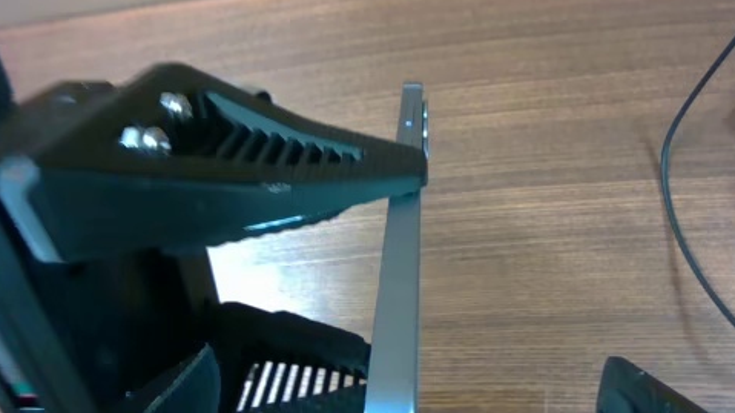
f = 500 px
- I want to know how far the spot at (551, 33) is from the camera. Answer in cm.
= 40.9
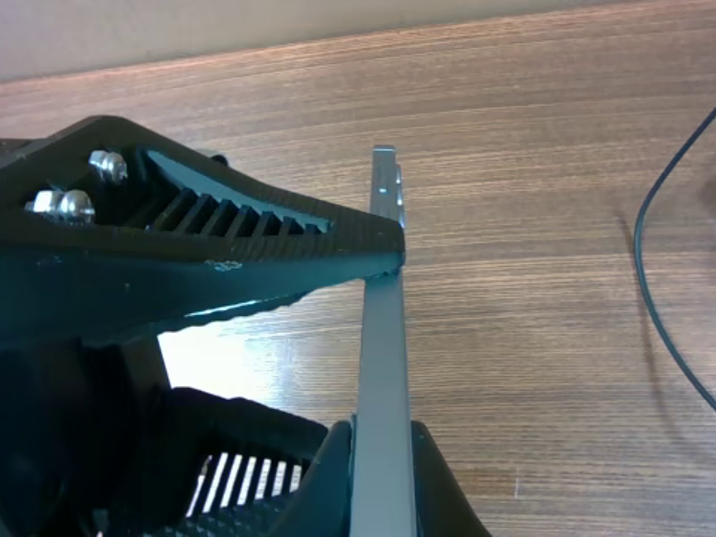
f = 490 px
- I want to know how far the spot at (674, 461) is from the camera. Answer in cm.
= 28.7
